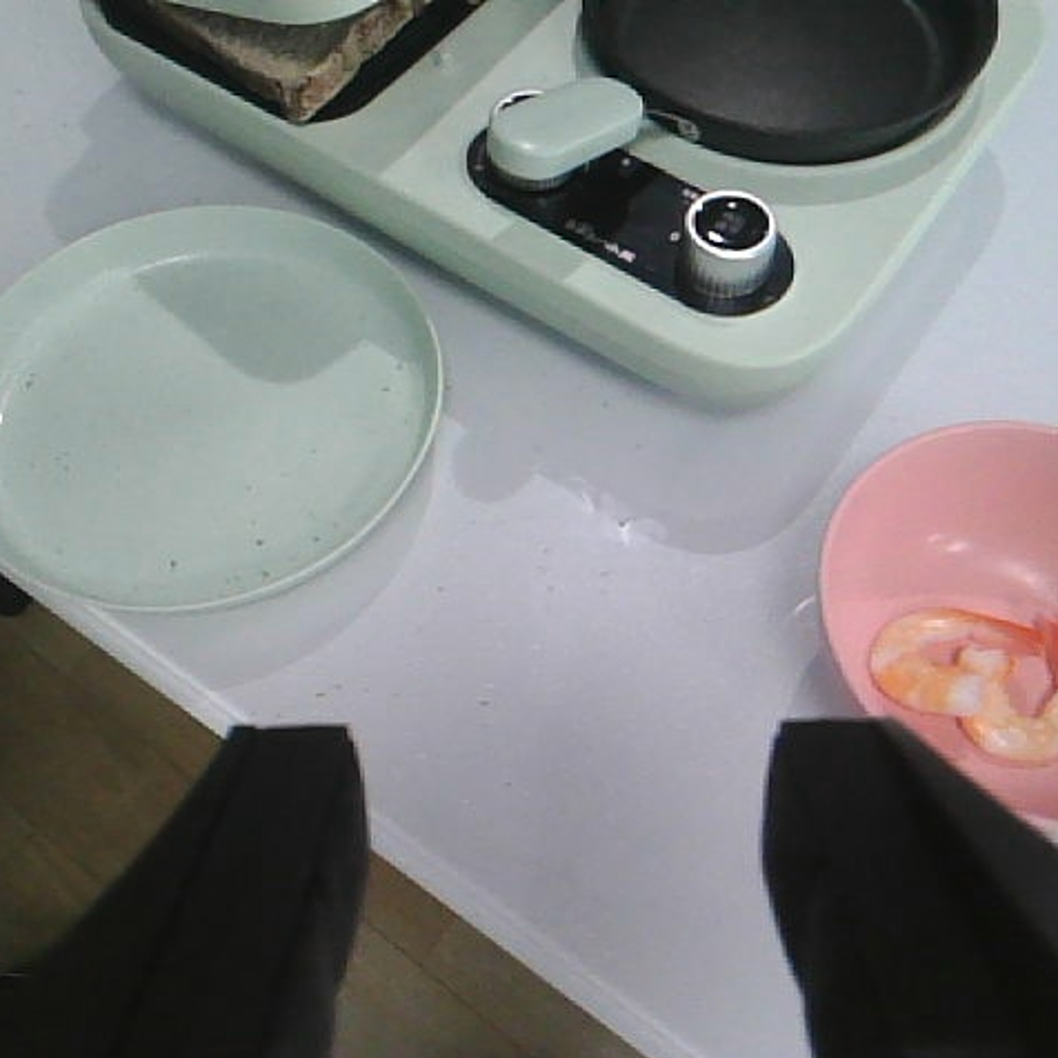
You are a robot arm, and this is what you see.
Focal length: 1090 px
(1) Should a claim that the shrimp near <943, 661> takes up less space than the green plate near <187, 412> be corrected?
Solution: no
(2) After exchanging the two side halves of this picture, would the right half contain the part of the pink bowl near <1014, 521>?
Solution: no
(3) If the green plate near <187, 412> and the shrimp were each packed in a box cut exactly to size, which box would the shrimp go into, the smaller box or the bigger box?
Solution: the smaller box
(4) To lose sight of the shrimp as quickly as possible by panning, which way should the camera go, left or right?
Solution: left
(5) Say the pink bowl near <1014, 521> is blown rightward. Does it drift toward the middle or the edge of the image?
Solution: the edge
